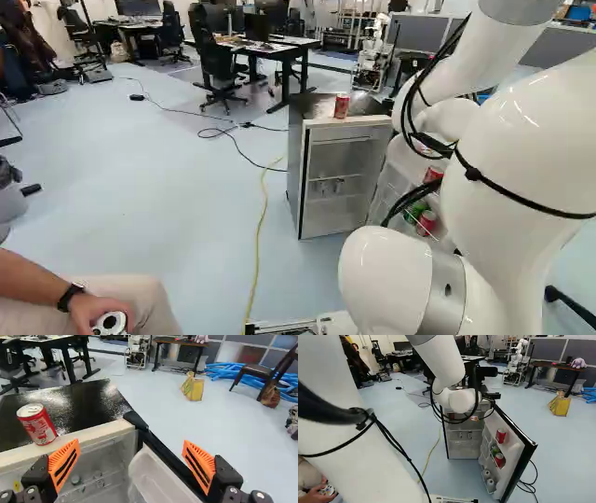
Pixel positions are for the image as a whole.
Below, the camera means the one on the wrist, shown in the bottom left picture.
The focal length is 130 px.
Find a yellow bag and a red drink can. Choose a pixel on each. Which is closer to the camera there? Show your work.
Yellow bag: pixel (193, 389), depth ≈ 197.1 cm
Red drink can: pixel (38, 424), depth ≈ 30.6 cm
Depths: 30.6 < 197.1
Answer: red drink can
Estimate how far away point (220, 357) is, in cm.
284.3
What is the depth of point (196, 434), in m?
1.497
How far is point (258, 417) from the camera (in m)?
1.794
